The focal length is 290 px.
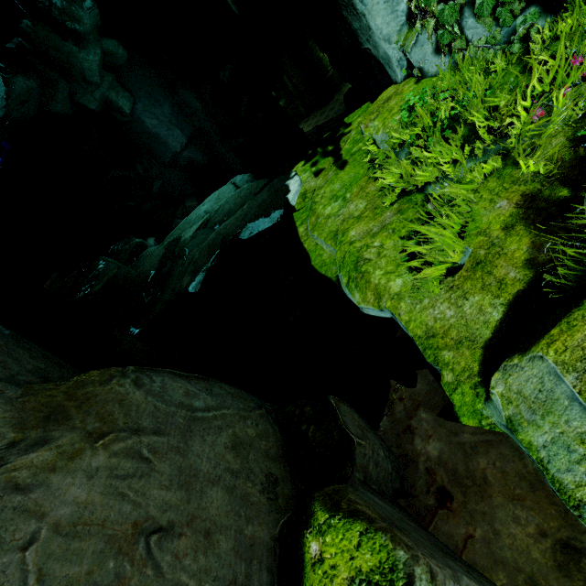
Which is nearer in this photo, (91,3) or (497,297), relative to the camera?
(497,297)

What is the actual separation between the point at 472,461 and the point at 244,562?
1639mm

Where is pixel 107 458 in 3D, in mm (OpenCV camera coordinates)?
(-892, 795, 1409)

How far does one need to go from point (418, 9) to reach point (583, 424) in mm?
4678

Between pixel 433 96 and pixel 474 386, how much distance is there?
141 inches

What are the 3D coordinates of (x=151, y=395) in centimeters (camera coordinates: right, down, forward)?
(-90, 65, 186)

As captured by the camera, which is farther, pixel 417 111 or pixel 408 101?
pixel 408 101

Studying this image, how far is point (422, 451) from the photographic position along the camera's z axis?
7.89ft

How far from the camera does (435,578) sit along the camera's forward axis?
3.47ft

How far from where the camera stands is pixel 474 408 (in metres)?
2.26

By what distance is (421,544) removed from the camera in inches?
48.1

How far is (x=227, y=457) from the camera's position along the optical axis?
6.17 feet

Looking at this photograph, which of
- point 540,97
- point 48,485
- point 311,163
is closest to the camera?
point 48,485

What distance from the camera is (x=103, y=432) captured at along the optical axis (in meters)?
1.50

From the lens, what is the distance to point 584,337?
1.56 meters

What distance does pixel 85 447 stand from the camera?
140 cm

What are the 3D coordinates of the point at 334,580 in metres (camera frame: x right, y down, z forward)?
(0.16, 1.10, 1.12)

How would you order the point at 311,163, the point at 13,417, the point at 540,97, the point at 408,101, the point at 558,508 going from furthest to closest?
the point at 311,163, the point at 408,101, the point at 540,97, the point at 558,508, the point at 13,417

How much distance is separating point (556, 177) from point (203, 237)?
9.82 m

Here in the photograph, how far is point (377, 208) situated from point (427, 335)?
2.29 metres

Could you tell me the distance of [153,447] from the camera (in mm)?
1594

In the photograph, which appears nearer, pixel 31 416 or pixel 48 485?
pixel 48 485

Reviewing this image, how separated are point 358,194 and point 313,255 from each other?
1.28m
